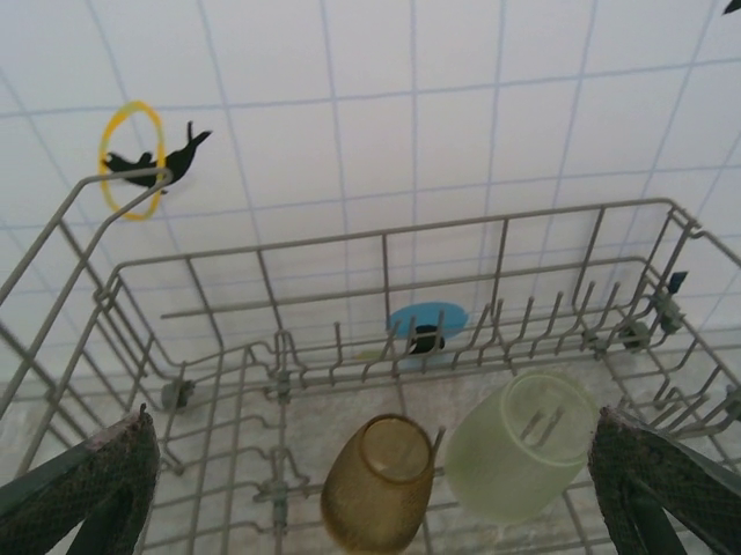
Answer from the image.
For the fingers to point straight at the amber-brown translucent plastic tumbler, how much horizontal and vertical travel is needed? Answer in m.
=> That's 0.003m to the right and 0.161m down.
